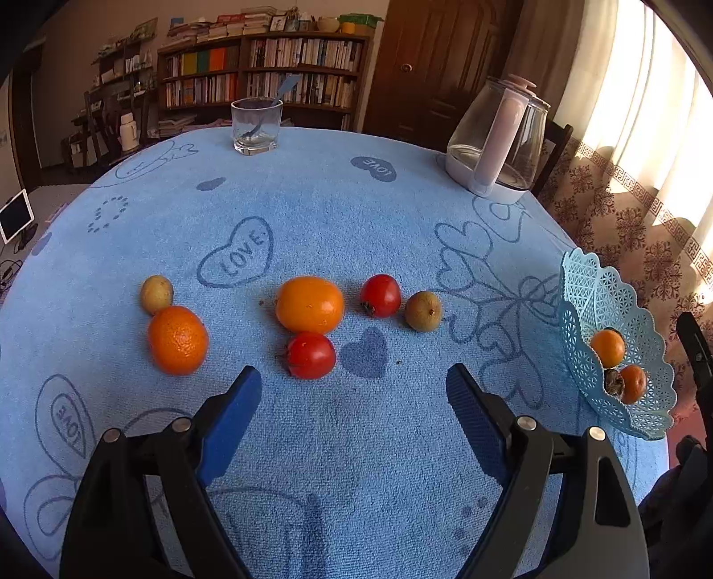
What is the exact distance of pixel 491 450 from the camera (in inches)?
2.60

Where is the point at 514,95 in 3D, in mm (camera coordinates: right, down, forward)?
(219, -269, 251)

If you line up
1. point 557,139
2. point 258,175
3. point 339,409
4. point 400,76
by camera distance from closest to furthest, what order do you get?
1. point 339,409
2. point 258,175
3. point 557,139
4. point 400,76

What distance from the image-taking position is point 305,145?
37.2 centimetres

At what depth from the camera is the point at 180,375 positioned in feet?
0.411

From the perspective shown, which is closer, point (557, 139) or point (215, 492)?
point (215, 492)

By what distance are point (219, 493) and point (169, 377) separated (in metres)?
0.074

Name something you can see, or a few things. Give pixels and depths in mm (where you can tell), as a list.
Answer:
- pink handle [499, 138]: 260 mm
- glass tumbler [256, 125]
- blue tablecloth [338, 214]: 258 mm
- brownish fruit [423, 311]: 175 mm
- small yellow fruit [156, 293]: 145 mm
- basket [624, 356]

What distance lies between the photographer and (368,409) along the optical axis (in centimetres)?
14.5

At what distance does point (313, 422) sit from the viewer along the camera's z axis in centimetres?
13.5

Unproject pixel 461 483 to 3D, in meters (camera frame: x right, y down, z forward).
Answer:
(0.061, 0.108, 0.120)

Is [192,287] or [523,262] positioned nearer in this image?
[192,287]

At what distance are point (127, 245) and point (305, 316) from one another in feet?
0.625

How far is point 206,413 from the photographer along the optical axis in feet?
0.244

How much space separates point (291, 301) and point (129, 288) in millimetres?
138

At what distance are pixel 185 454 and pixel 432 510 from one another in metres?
0.126

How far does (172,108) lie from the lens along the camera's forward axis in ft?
4.735

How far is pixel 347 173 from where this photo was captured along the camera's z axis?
1.063ft
